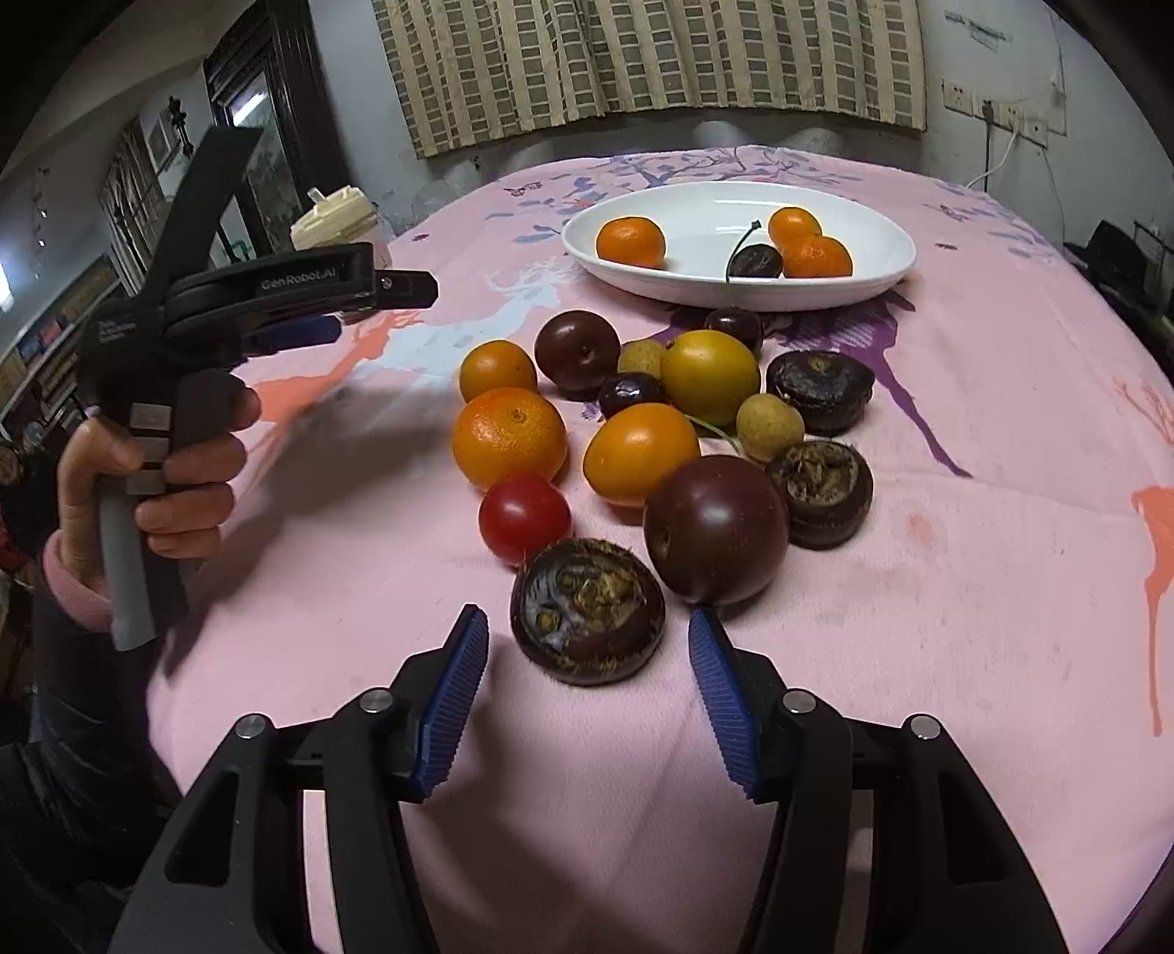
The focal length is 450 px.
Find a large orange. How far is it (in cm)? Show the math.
Position in the image: (507, 432)
Endpoints: (452, 445), (564, 427)
Apparent span = √((564 - 452)² + (445 - 427)²) = 113 px
Actual span ≈ 4.2 cm
Distance from the camera = focal length · actual span / apparent span = 450 · 4.2 / 113 = 16.7 cm
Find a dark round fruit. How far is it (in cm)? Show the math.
Position in the image: (585, 604)
Endpoints: (511, 612), (665, 612)
Apparent span = 665 - 511 = 154 px
Actual span ≈ 4.1 cm
Distance from the camera = focal length · actual span / apparent span = 450 · 4.1 / 154 = 12.0 cm
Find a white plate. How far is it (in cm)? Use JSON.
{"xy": [703, 220], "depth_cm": 33.2}
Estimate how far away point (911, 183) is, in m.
0.423
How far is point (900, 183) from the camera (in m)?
0.425
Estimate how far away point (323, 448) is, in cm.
22.7
